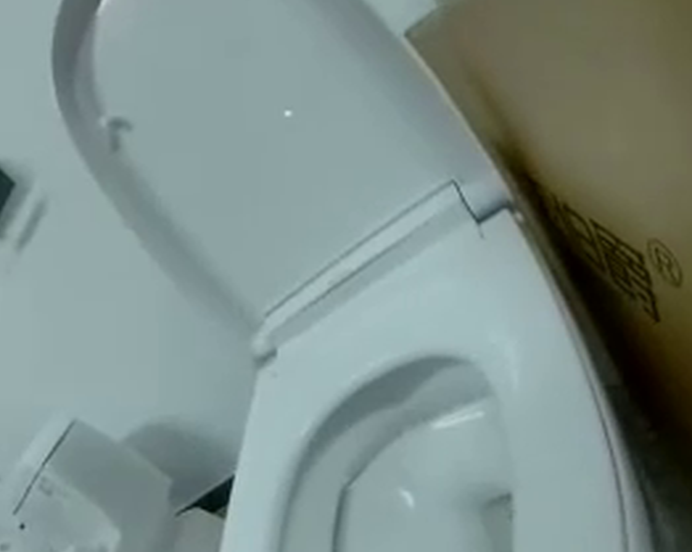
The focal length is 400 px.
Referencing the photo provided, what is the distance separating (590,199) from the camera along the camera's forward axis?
0.934ft

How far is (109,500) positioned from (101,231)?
0.582m

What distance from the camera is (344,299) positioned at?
47.8cm

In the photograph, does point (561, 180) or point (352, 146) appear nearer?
point (561, 180)

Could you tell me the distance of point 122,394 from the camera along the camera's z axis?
3.281 feet

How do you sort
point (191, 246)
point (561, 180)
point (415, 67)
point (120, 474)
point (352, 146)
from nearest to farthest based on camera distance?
point (561, 180) < point (415, 67) < point (352, 146) < point (191, 246) < point (120, 474)

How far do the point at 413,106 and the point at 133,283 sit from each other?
71.4cm

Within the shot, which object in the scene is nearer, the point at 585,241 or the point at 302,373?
the point at 585,241

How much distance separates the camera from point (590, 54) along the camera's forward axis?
17.6 centimetres

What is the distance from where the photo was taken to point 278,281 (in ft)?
1.755

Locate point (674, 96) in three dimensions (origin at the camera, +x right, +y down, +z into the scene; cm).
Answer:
(12.6, -8.3, 13.3)

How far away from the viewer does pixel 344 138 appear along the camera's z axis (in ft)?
1.509

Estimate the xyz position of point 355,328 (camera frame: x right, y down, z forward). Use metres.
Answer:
(0.009, 0.057, 0.437)

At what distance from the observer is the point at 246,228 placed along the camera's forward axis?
20.53 inches

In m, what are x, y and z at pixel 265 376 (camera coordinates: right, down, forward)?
(-0.105, 0.124, 0.503)

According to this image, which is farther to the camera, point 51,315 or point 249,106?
point 51,315

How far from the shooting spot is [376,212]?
47.8cm

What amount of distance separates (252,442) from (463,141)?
38.7 centimetres

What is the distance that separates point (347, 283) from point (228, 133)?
0.226 metres

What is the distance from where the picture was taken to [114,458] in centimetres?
84.4

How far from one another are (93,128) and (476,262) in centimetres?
50.1

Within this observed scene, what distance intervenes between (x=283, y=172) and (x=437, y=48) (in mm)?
213

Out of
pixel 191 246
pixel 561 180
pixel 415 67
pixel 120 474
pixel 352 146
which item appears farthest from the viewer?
pixel 120 474
